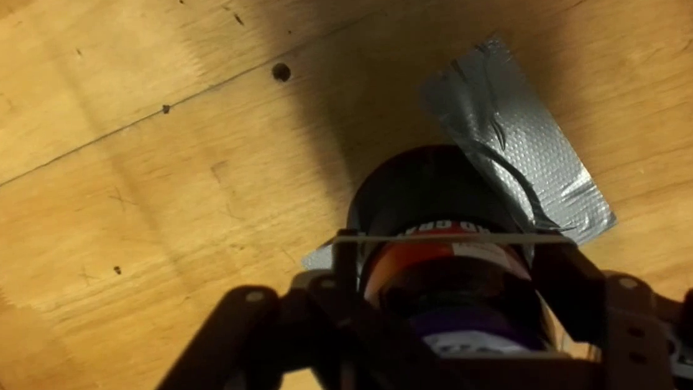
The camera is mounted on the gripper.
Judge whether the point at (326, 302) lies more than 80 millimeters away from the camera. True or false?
true
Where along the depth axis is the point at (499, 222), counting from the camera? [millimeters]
Around 191 millimeters.
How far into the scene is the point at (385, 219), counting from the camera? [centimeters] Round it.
Its depth is about 21 centimeters.
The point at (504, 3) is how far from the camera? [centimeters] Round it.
It's 22 centimeters away.
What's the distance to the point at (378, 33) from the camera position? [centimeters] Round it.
About 23 centimeters.
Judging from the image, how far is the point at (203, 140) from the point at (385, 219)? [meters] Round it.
I get 0.12 meters.
